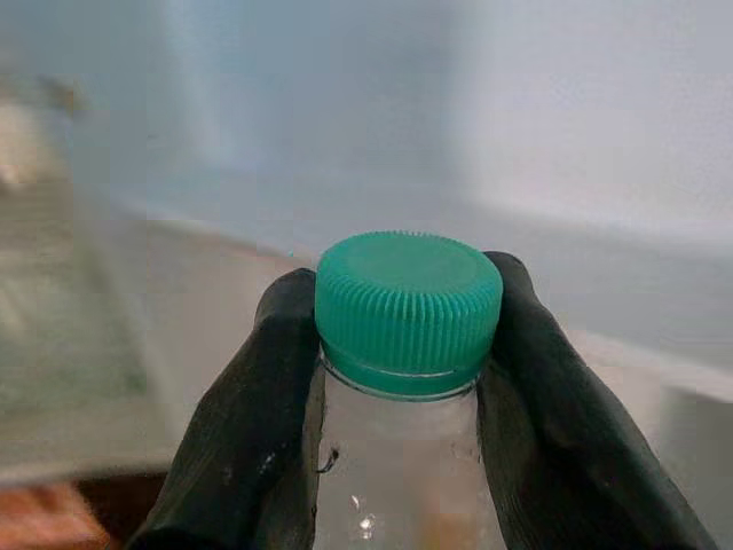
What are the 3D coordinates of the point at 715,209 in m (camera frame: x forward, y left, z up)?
(0.131, -0.100, 0.017)

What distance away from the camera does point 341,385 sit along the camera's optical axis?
74 millimetres

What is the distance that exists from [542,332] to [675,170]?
99 millimetres

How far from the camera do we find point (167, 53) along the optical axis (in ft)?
0.68

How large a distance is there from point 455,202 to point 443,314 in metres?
0.12

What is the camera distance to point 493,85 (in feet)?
0.51

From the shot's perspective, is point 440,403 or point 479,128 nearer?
point 440,403

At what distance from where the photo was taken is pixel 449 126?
172 mm

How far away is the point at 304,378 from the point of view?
64 millimetres

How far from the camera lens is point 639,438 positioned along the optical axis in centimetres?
6.0

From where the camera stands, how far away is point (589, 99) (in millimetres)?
140

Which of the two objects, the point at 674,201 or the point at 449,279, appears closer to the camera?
the point at 449,279

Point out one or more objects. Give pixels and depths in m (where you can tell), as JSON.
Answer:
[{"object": "green cap", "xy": [409, 309], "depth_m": 0.065}, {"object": "clear bottle", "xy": [395, 460]}]

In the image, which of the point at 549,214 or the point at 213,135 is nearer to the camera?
the point at 549,214

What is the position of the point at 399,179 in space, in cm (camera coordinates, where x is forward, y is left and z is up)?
(19.3, -1.4, 3.7)

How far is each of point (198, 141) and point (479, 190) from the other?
13.8 centimetres

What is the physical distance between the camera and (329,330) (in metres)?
0.07

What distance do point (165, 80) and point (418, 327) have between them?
199 mm
